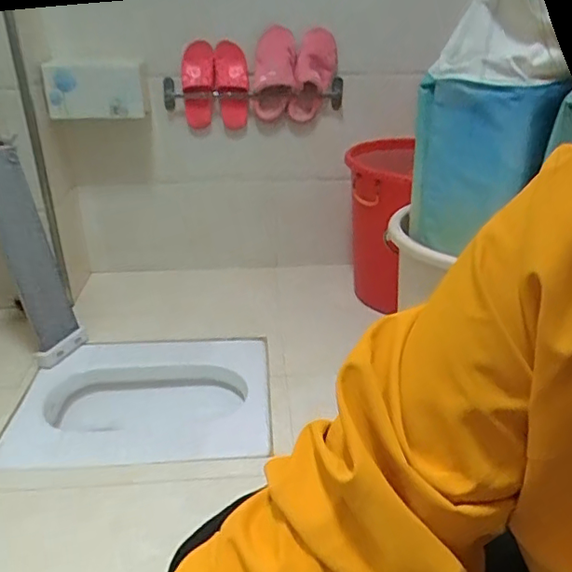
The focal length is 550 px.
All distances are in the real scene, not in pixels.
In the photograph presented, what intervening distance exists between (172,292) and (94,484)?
0.660 m

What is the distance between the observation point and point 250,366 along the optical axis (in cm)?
129.8

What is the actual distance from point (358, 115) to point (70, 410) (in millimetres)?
1003

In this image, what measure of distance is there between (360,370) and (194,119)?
124.5 cm

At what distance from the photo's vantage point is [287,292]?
147.9cm

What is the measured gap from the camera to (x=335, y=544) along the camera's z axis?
9.57 inches

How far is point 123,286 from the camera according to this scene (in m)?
1.514

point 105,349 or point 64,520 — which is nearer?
point 64,520

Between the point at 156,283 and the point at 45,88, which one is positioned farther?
the point at 156,283

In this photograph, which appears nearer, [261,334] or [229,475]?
[229,475]

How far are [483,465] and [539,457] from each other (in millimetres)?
21

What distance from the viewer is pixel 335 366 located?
1474 mm

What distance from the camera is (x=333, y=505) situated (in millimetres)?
248

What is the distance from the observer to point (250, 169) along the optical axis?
141.5 centimetres

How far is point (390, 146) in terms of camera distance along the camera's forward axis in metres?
1.350

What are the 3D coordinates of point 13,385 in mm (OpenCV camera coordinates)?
(-595, 217, 1199)

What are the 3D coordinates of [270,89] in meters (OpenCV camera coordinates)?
(-0.038, -0.488, 1.367)

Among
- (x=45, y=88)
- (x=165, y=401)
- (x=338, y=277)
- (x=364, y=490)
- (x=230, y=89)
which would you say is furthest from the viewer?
(x=338, y=277)

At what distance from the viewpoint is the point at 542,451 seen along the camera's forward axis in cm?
21.3

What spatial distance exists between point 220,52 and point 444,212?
739 mm

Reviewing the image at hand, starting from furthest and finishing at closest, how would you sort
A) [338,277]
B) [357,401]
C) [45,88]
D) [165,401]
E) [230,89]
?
1. [338,277]
2. [230,89]
3. [165,401]
4. [45,88]
5. [357,401]

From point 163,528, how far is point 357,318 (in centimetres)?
82.3

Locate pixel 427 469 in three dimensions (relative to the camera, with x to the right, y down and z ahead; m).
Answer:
(0.060, 0.077, 0.232)
